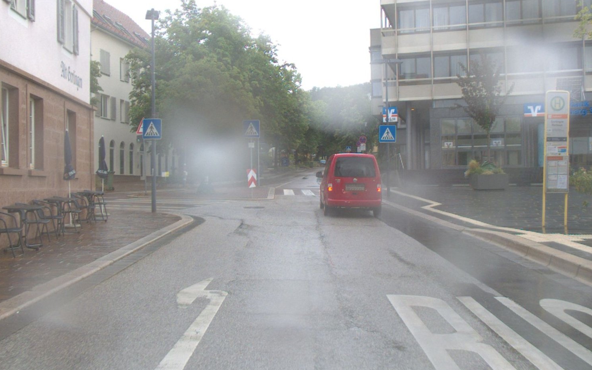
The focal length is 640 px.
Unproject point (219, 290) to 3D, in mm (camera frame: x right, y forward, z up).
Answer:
(-932, 7918, -1226)

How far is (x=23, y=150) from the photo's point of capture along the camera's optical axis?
40.7 feet

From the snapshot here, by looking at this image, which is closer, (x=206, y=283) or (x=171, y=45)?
(x=206, y=283)

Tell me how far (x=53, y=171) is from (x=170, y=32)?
3065 centimetres

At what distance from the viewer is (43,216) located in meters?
12.9

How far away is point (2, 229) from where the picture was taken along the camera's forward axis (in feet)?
34.6

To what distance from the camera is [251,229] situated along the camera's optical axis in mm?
15086

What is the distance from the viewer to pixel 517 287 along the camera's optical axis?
8444mm

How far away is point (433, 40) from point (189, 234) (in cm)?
3590

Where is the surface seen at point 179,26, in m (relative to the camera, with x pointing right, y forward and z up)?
(-8.02, 43.96, 10.37)

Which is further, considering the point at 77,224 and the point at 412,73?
the point at 412,73

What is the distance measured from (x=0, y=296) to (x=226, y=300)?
2.54 m

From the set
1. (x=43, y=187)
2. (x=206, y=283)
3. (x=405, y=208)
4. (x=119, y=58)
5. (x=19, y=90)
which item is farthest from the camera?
(x=119, y=58)

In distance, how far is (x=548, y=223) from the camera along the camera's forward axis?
15458 millimetres

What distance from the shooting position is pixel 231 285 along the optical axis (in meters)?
8.32

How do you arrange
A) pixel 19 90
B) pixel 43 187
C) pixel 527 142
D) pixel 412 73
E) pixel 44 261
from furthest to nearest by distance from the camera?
pixel 412 73
pixel 527 142
pixel 43 187
pixel 19 90
pixel 44 261

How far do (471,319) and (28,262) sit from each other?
22.7ft

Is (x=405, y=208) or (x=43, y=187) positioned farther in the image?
(x=405, y=208)

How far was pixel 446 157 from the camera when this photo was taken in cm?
4194

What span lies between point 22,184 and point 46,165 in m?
1.47

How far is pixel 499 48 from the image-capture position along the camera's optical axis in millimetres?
45660

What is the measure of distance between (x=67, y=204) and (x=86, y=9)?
17.8 ft

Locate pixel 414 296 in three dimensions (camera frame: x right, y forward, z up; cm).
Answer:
(140, 768, -126)
